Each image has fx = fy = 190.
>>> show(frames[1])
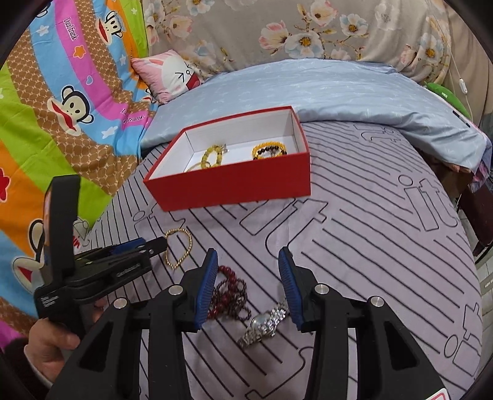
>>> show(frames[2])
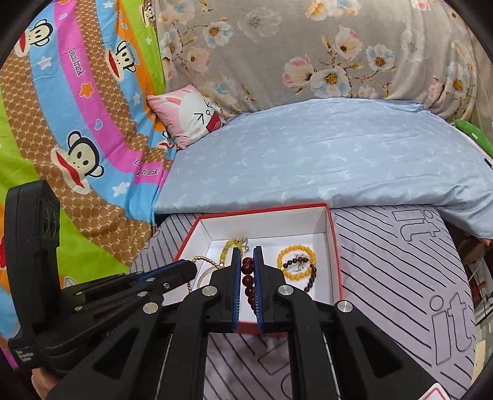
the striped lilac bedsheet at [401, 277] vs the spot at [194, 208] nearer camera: the striped lilac bedsheet at [401, 277]
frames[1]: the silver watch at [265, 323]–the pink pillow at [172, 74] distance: 112.3 centimeters
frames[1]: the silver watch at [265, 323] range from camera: 14.9 centimeters
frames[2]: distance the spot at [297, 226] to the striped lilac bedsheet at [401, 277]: 19.4 centimeters
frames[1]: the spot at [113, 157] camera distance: 46.7 centimeters
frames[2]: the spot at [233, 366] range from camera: 17.9 centimeters
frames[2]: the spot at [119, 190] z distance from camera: 50.2 centimeters
